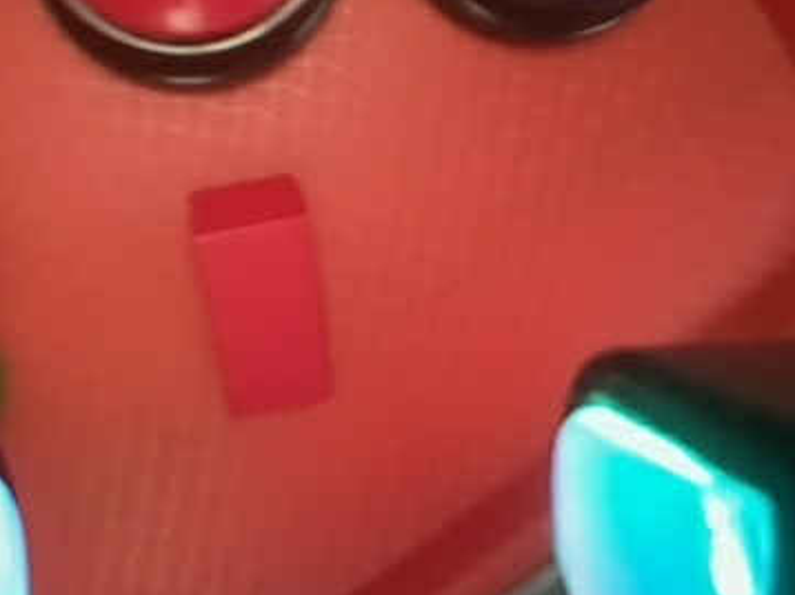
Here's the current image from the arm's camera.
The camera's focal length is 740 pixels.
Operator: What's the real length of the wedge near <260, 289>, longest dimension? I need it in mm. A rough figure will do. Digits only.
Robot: 65
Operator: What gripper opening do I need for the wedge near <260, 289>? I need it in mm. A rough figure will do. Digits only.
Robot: 31
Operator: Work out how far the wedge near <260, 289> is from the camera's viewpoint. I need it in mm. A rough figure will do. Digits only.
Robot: 193
